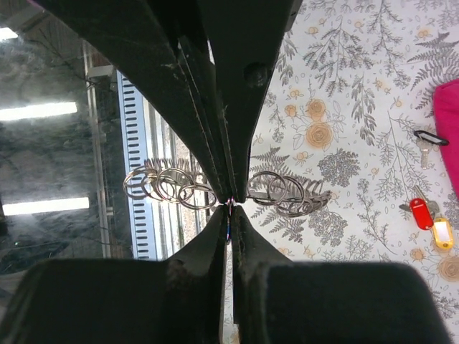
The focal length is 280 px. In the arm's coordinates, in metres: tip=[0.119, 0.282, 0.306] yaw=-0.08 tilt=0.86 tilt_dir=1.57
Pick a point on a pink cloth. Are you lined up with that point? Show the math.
Pink cloth: at (447, 93)
Spot straight below the gripper: (250, 182)
Gap right in the image: about 0.276 m
Gap up in the image: about 0.127 m
Image right, in the arm's axes = (cos(yaw), sin(yaw)) = (cos(-0.08), sin(-0.08)) = (0.997, -0.080)
Image up, in the arm's axes = (-sin(yaw), cos(yaw)) = (0.080, 0.997)
Move = gap right * image right + gap up * image up = 0.276 * (0.997, -0.080) + 0.127 * (0.080, 0.997) = (0.285, 0.105) m
Target = tip + move = (0.119, 0.282) + (0.285, 0.105) = (0.404, 0.387) m
Distance to move = sqrt(0.285^2 + 0.105^2) = 0.304 m
Lined up (within 0.02 m)? 0.304 >= 0.02, so no
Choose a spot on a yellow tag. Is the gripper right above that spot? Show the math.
Yellow tag: at (442, 228)
Spot straight below the gripper: (250, 182)
Gap right in the image: about 0.288 m
Gap up in the image: about -0.068 m
Image right, in the arm's axes = (cos(yaw), sin(yaw)) = (cos(-0.08), sin(-0.08)) = (0.997, -0.080)
Image up, in the arm's axes = (-sin(yaw), cos(yaw)) = (0.080, 0.997)
Move = gap right * image right + gap up * image up = 0.288 * (0.997, -0.080) + (-0.068) * (0.080, 0.997) = (0.282, -0.091) m
Target = tip + move = (0.119, 0.282) + (0.282, -0.091) = (0.401, 0.191) m
Distance to move = sqrt(0.282^2 + (-0.091)^2) = 0.296 m
Lined up (within 0.02 m)? 0.296 >= 0.02, so no
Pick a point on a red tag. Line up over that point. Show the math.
Red tag: at (419, 209)
Spot straight below the gripper: (250, 182)
Gap right in the image: about 0.255 m
Gap up in the image: about -0.040 m
Image right, in the arm's axes = (cos(yaw), sin(yaw)) = (cos(-0.08), sin(-0.08)) = (0.997, -0.080)
Image up, in the arm's axes = (-sin(yaw), cos(yaw)) = (0.080, 0.997)
Move = gap right * image right + gap up * image up = 0.255 * (0.997, -0.080) + (-0.040) * (0.080, 0.997) = (0.251, -0.060) m
Target = tip + move = (0.119, 0.282) + (0.251, -0.060) = (0.370, 0.222) m
Distance to move = sqrt(0.251^2 + (-0.060)^2) = 0.258 m
Lined up already (within 0.02 m)? 0.258 >= 0.02, so no
